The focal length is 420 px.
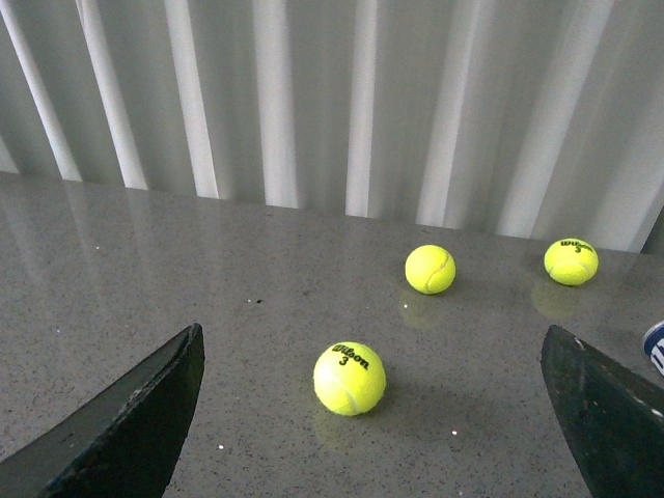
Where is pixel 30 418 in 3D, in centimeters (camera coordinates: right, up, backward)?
(-27.1, -14.7, -36.9)

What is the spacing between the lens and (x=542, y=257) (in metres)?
0.67

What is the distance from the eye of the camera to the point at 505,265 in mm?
642

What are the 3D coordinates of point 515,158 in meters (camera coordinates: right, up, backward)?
(0.289, 0.153, -0.650)

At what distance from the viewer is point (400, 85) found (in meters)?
0.62

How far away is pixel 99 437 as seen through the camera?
6.3 cm

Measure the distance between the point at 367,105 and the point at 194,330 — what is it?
61.4 cm

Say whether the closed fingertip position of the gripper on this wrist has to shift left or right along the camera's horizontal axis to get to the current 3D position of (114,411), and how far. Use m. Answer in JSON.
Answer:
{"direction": "left", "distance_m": 0.045}

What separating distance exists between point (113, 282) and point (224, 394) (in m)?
0.26

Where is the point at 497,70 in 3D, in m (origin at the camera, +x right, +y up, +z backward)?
(0.239, 0.267, -0.592)

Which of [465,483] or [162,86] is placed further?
[162,86]

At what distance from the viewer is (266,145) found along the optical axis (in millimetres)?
713

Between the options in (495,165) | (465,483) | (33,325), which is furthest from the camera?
(495,165)

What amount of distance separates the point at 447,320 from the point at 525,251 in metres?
0.26

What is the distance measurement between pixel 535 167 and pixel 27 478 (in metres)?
0.72

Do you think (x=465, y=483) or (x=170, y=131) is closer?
(x=465, y=483)

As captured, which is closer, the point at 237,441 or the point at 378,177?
the point at 237,441

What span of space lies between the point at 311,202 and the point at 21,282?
0.45 metres

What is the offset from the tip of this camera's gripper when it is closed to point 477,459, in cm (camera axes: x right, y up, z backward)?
(11.8, -15.5, -25.5)

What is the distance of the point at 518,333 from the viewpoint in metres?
0.50

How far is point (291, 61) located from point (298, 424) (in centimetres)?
52.2

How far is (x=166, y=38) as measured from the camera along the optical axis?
65.1cm

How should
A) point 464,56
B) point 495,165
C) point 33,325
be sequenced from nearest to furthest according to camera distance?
point 33,325 → point 464,56 → point 495,165

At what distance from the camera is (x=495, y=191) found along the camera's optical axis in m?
0.68

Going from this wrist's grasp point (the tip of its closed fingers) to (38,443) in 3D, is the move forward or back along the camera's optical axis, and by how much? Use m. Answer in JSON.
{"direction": "back", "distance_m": 0.039}

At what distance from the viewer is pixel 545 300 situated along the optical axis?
0.56 metres

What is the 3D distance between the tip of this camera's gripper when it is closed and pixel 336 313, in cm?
41.8
